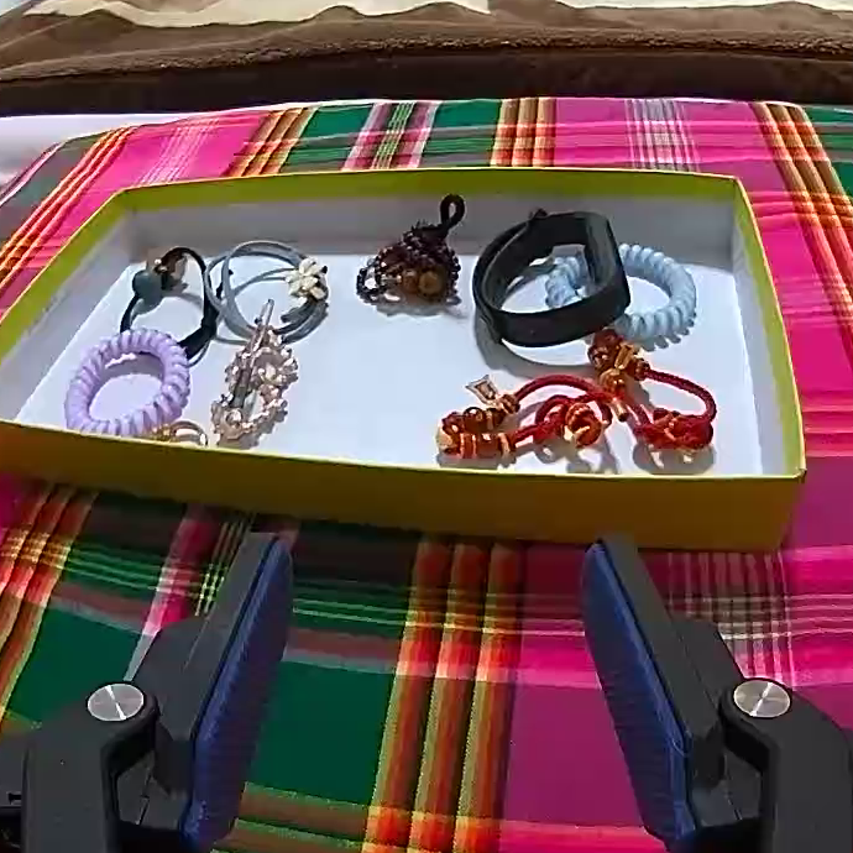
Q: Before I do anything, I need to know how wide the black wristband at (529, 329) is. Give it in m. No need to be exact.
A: 0.05 metres
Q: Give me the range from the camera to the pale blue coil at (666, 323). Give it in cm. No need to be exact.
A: 25 centimetres
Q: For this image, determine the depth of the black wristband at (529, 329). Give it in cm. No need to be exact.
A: 25 centimetres
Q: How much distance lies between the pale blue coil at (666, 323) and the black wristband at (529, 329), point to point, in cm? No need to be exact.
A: 5 centimetres
